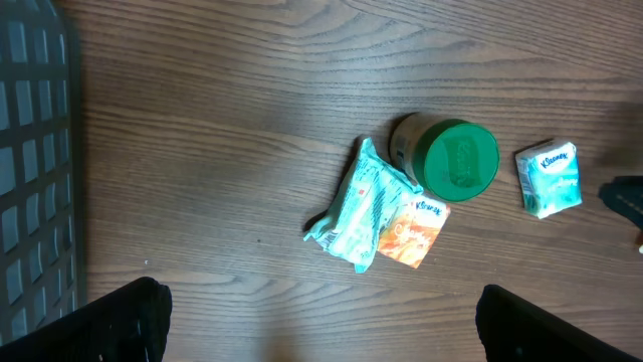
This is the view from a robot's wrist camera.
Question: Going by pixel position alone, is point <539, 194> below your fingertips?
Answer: No.

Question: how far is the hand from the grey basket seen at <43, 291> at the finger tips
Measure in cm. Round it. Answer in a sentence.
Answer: The gap from the gripper tips to the grey basket seen at <43, 291> is around 25 cm.

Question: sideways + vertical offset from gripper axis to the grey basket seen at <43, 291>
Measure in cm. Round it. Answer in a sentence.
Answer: Aligning the claw with the grey basket seen at <43, 291> in the gripper's own frame takes 20 cm left and 10 cm down.

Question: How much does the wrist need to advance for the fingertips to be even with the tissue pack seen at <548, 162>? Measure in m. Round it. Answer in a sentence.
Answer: In the gripper's forward direction, the gap from the tips to the tissue pack seen at <548, 162> measures 0.24 m.

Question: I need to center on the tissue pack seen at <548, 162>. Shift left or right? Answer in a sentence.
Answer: To center on the tissue pack seen at <548, 162>, the arm must translate right.

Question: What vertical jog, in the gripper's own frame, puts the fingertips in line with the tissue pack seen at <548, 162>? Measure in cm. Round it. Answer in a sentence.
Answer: For the arm to point straight at the tissue pack seen at <548, 162>, its up/down shift in the tool frame is 6 cm down.

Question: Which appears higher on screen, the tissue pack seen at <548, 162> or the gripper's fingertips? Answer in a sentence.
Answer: In the shot, the tissue pack seen at <548, 162> appears higher than the gripper's fingertips.

